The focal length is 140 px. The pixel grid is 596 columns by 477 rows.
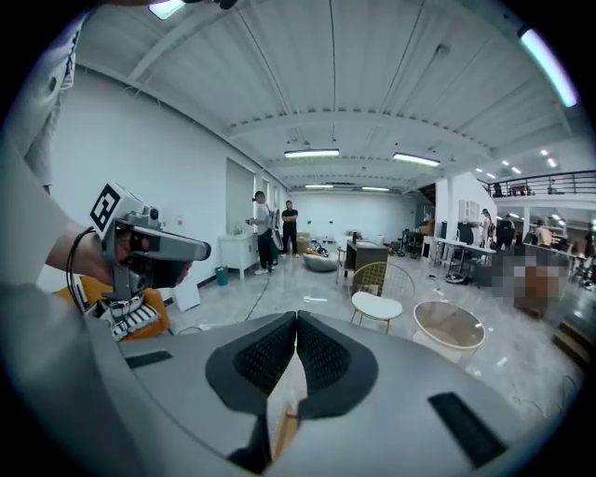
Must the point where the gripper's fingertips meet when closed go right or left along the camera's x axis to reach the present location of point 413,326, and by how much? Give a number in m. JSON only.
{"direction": "right", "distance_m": 1.336}

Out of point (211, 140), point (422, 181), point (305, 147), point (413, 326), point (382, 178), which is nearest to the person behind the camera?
point (413, 326)

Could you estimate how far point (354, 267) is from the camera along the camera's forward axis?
2.040 meters

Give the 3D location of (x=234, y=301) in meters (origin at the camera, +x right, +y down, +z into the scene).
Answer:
(-0.858, 0.834, 1.768)

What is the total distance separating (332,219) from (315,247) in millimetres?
2545

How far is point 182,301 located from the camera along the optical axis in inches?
54.49

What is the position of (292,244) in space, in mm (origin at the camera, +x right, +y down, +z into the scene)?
(-105, 106, 4233)

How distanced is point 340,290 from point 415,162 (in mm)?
4136

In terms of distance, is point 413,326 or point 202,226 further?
point 202,226

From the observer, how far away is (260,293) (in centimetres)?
202.6

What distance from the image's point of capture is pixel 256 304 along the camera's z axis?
5.714ft

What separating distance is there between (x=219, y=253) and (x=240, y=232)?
2.485ft

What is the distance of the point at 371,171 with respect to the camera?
430.8cm

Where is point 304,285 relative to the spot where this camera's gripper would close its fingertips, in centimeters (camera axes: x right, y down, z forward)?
(15.5, 70.8, 223.5)

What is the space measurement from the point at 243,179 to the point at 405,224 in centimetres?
620.0

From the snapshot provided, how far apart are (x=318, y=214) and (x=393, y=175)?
3.228 meters

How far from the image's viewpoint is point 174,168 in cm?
149.4

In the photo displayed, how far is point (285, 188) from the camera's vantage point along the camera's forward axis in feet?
18.555

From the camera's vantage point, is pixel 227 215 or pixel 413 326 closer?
pixel 413 326

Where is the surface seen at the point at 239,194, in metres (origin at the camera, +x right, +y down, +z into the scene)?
(-1.384, -1.148, 3.218)

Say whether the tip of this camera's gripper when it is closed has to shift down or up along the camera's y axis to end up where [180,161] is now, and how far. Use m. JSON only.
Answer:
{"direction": "up", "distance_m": 1.225}

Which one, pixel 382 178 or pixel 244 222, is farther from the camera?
pixel 382 178

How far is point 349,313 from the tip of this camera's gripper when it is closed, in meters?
1.798

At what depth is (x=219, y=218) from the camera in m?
2.516

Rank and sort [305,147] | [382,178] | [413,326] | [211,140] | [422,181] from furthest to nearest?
[382,178]
[422,181]
[305,147]
[211,140]
[413,326]

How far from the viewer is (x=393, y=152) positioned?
9.219 ft

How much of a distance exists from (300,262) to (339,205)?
3.102 meters
